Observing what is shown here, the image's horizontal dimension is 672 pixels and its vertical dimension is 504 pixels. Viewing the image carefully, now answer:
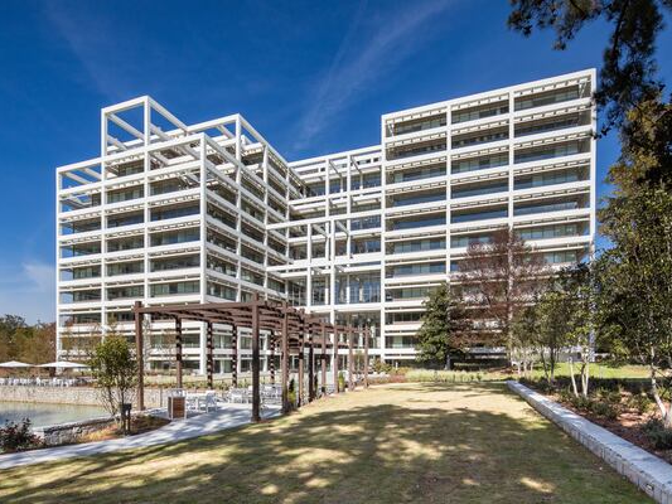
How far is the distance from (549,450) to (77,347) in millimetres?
51220

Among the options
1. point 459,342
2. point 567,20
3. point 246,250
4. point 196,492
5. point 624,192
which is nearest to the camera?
point 196,492

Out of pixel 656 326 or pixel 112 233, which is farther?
pixel 112 233

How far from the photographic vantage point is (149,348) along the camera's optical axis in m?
45.9

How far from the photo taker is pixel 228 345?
193 ft

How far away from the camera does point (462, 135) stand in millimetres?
61786

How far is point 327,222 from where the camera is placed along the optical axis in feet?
222

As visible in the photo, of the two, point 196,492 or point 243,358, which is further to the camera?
point 243,358

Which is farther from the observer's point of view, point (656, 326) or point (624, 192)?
point (624, 192)

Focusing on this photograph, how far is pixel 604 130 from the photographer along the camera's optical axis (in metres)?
12.5

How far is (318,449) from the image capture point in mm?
10663

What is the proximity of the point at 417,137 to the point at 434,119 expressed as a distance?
4.14 metres

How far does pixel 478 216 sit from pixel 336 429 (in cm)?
5057

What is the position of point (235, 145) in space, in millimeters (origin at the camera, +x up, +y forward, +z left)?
(14297, 63944, 13543)

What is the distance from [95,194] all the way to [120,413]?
57883 mm

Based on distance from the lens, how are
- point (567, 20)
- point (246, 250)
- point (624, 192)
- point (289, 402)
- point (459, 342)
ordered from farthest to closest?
point (246, 250) → point (459, 342) → point (624, 192) → point (289, 402) → point (567, 20)

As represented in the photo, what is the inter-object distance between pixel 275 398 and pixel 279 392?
0.33m

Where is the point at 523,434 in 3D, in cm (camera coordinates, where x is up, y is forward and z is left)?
(-458, 1201, -472)

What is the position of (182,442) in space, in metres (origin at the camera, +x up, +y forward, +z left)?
(-4.92, 12.27, 3.96)

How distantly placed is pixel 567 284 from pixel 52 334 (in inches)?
2240

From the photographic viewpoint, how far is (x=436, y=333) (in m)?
46.9

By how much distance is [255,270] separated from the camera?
6421cm

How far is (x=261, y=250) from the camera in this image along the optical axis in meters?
65.7
